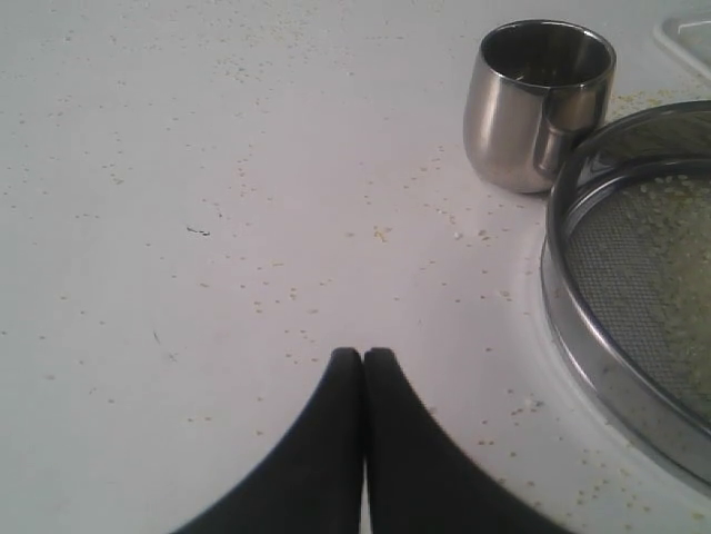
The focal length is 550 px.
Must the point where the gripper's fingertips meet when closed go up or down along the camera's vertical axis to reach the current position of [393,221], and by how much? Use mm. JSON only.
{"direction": "up", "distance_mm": 44}

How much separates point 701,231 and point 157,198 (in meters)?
0.316

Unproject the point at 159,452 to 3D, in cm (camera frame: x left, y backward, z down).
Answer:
(8.3, -23.5, 8.9)

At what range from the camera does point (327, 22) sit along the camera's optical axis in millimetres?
490

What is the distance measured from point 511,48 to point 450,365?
180 mm

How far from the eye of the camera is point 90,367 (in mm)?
265

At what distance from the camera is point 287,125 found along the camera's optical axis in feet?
1.289

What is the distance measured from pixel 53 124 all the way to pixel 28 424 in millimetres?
246

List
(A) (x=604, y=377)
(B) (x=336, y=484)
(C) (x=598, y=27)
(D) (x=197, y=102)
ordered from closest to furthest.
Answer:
1. (B) (x=336, y=484)
2. (A) (x=604, y=377)
3. (D) (x=197, y=102)
4. (C) (x=598, y=27)

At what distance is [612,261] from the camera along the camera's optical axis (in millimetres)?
288

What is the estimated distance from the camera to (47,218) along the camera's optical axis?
34.0 centimetres

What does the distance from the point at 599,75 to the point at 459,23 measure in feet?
0.696

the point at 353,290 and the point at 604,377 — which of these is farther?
the point at 353,290

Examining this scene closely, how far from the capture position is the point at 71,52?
1.574 ft

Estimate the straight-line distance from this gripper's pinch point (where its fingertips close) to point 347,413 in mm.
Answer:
32

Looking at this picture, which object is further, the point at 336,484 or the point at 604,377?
the point at 604,377

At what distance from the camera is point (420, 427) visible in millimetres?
84

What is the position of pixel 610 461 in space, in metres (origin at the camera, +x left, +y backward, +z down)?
(-0.104, -0.223, 0.088)

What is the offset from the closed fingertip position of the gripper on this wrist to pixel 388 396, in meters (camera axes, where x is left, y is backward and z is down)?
(-0.004, 0.026, -0.006)

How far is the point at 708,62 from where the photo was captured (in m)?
0.406

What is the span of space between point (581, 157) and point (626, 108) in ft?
0.418

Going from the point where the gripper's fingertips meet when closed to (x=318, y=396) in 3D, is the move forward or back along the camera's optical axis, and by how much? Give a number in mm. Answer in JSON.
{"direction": "back", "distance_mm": 26}

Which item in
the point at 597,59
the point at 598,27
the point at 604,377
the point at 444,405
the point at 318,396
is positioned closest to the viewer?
the point at 318,396

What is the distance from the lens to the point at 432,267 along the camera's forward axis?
0.973 ft

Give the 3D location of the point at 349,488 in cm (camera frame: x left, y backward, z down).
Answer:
(0.0, -6.9, 3.1)

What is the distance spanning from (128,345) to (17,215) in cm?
13.8

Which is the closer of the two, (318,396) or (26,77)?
(318,396)
